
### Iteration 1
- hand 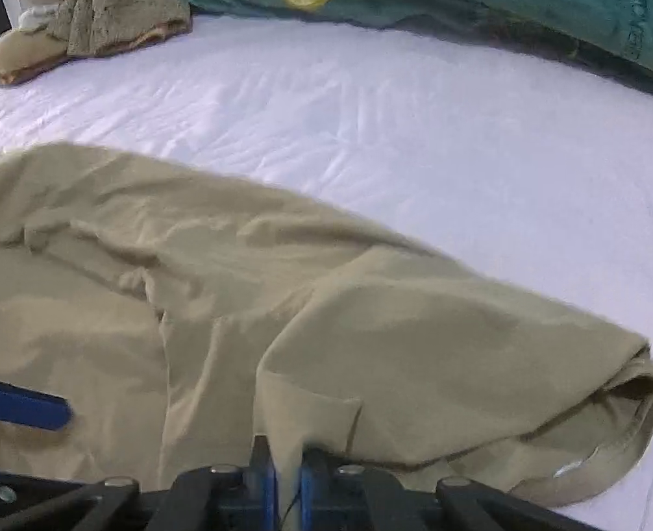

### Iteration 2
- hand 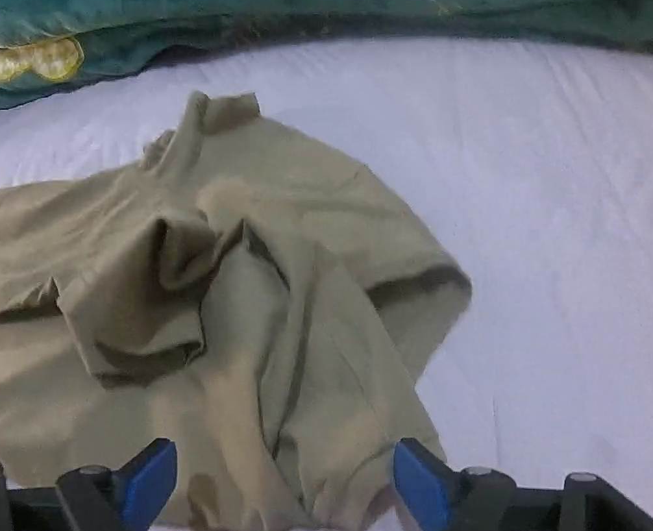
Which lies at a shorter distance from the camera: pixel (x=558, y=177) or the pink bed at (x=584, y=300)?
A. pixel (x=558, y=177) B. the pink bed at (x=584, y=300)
B
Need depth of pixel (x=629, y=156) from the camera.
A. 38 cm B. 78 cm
A
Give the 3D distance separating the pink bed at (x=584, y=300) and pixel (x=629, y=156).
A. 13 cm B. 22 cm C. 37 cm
B
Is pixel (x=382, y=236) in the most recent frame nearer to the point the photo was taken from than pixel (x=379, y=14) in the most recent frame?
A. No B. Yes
B
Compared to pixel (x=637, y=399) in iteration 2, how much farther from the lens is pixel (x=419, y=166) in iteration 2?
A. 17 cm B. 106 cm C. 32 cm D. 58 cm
A
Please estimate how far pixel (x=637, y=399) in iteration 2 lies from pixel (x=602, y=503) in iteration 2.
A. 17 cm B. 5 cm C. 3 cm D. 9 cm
A
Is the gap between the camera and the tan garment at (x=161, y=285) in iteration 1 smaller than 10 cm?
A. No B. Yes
A
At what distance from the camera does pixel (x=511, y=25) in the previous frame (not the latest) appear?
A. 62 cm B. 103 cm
A
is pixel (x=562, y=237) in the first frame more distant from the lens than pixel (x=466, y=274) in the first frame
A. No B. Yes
B
